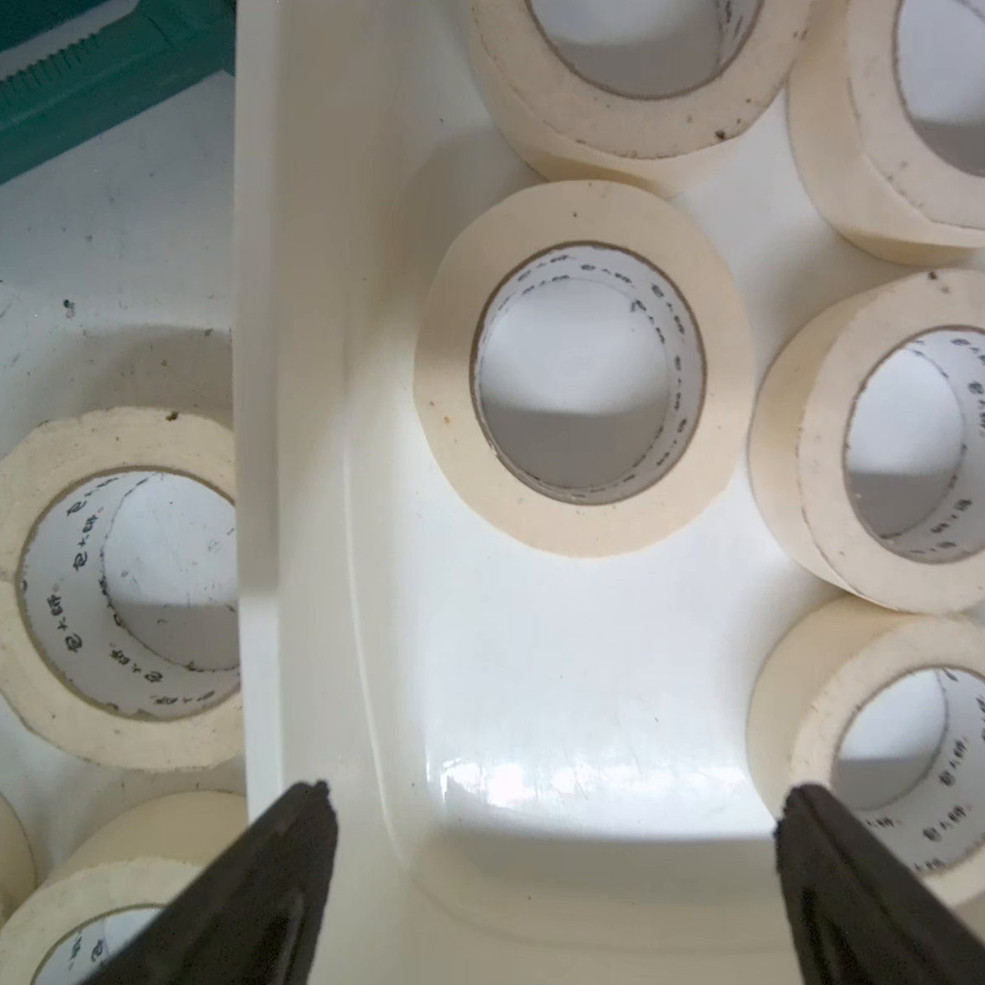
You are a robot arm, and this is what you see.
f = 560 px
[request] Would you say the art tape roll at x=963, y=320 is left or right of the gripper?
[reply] Right
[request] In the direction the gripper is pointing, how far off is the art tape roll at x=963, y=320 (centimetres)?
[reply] Approx. 13.9 centimetres
